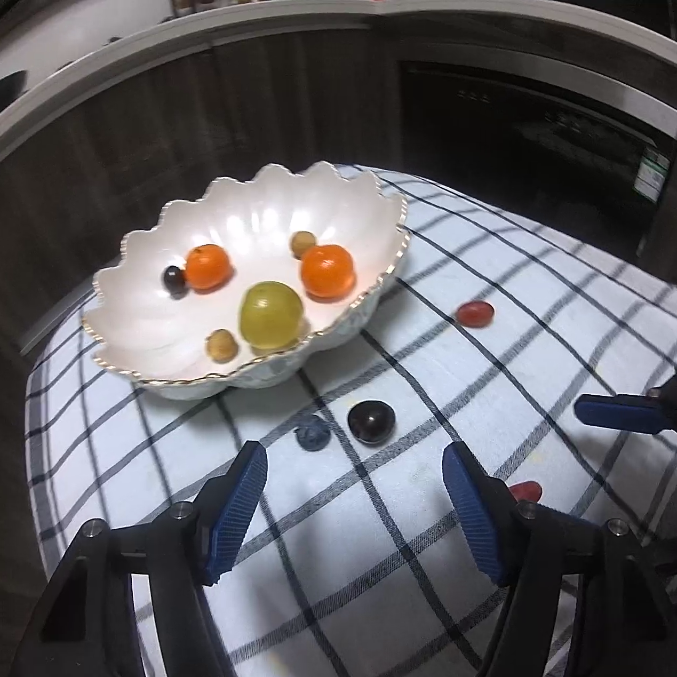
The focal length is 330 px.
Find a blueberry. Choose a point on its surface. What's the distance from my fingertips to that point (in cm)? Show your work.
Where the fingertips would meet: at (352, 448), depth ~ 13.1 cm
Blueberry: at (311, 433), depth ~ 19.2 cm
Ahead = object depth - fingertip depth = 19.2 - 13.1 = 6.1 cm
Right of the fingertips ~ -2.5 cm
Down from the fingertips ~ 0.8 cm
Total distance = sqrt(ahead**2 + right**2 + down**2) = sqrt(6.1**2 + (-2.5)**2 + 0.8**2) = 6.6 cm
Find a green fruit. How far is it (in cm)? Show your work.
Position in the image: (272, 311)
Opposite edges: (240, 315), (303, 315)
Size in the image = 303 - 240 = 63 px
Real size ~ 4.3 cm
Distance from the camera = focal length * real size / size in the image = 330 * 4.3 / 63 = 22.5 cm
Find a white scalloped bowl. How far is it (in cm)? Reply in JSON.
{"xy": [151, 335], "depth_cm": 24.8}
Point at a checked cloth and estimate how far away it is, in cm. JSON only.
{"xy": [356, 586], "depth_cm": 14.4}
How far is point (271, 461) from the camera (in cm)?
19.4
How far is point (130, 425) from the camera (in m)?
0.213
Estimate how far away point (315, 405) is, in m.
0.216
